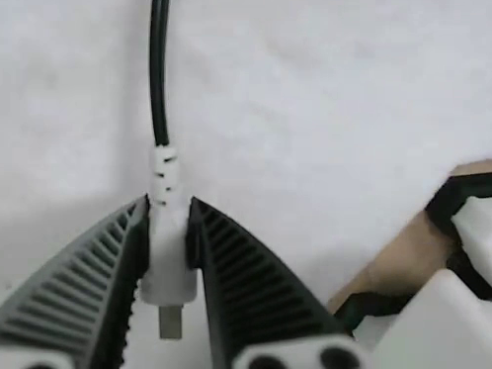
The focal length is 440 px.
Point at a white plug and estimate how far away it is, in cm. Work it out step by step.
Position in the image: (169, 284)
Opposite edges: (168, 146), (168, 338)
Apparent size = 338 - 146 = 192 px
Real size: about 5.4 cm
Distance = focal length * real size / apparent size = 440 * 5.4 / 192 = 12.4 cm
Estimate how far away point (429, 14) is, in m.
0.129
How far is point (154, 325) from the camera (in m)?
0.159
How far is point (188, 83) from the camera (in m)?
0.131
